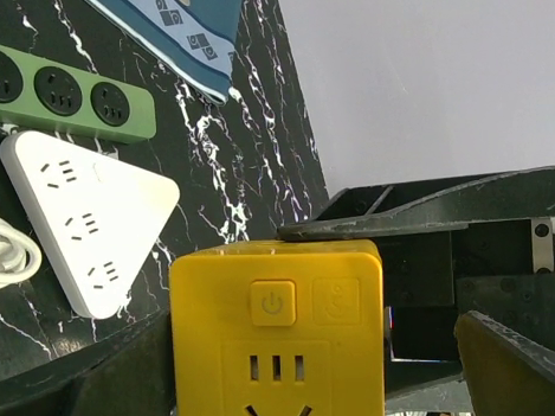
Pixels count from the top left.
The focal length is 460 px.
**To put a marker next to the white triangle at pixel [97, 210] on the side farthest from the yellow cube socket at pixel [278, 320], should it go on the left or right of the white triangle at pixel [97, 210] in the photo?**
Left.

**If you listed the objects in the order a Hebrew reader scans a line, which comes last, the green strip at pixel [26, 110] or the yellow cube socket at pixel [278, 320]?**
The green strip.

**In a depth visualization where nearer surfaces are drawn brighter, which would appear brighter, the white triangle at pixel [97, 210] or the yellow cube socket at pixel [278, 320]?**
The yellow cube socket.

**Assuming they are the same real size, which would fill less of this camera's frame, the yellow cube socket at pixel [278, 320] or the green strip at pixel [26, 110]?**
The green strip.

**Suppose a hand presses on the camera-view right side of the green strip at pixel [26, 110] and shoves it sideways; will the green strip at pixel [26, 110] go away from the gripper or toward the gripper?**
Away from the gripper.

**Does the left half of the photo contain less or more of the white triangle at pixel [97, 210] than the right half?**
More.

